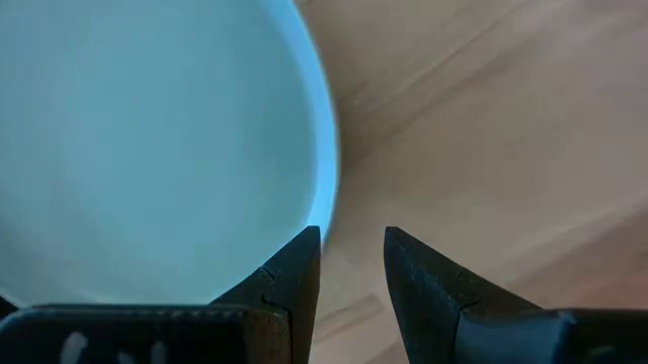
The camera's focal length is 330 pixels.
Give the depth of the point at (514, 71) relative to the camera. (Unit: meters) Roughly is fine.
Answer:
0.11m.
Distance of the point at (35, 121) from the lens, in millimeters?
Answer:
139mm.
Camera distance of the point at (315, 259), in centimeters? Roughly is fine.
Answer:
8cm.
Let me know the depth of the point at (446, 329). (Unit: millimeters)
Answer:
65mm.
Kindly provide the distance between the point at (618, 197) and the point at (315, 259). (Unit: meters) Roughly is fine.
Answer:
0.11m.
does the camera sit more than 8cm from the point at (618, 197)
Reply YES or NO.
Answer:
YES.
